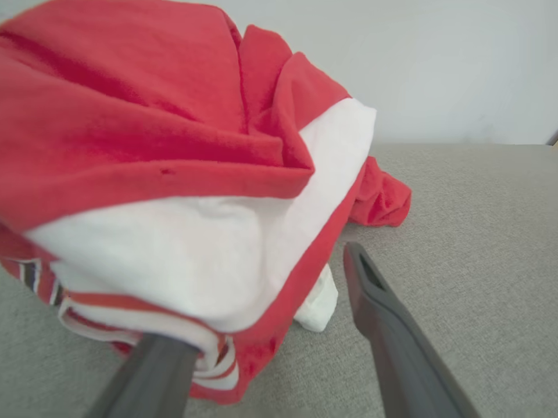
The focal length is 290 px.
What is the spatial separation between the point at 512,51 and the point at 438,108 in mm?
160

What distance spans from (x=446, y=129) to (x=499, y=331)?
1.698ft

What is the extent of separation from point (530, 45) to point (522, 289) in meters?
0.559

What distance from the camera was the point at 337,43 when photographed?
377mm

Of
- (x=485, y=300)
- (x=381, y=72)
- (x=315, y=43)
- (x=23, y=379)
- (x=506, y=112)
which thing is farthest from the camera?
(x=506, y=112)

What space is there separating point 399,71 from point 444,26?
0.085 meters

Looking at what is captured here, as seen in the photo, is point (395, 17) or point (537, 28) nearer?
point (395, 17)

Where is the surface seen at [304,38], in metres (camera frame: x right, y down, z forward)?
(0.031, -0.209, 0.360)

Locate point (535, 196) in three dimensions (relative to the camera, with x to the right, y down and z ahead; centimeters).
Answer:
(26.8, -1.4, 28.0)

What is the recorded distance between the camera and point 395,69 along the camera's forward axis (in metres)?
0.432

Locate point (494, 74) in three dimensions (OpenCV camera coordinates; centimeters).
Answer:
(39.3, -24.9, 50.7)

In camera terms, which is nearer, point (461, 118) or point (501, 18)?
point (501, 18)

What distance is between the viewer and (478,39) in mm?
446

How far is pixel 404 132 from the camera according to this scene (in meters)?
0.528

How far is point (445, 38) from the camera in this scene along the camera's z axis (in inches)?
16.71

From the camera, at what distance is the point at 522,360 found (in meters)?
0.134

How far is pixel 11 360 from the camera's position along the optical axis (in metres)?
0.130

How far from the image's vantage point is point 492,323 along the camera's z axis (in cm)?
15.0

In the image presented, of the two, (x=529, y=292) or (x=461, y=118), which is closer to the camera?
(x=529, y=292)

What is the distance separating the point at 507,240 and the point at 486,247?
29 millimetres

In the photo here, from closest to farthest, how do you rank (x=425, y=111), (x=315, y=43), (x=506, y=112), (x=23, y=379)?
(x=23, y=379)
(x=315, y=43)
(x=425, y=111)
(x=506, y=112)

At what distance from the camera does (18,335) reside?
0.450ft

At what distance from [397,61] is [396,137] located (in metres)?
0.139
